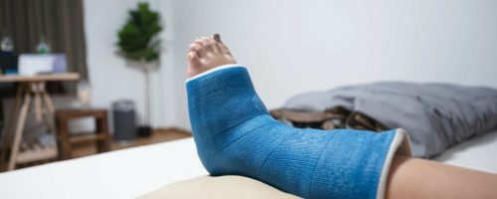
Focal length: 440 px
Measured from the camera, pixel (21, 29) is 390.1 centimetres away.
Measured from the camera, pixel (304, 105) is 219.2 centimetres away.
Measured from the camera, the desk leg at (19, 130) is 339.6 centimetres away.
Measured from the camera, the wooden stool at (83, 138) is 363.4 centimetres away.
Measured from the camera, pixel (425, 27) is 271.4 centimetres away.
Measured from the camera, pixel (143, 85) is 485.7 centimetres away.
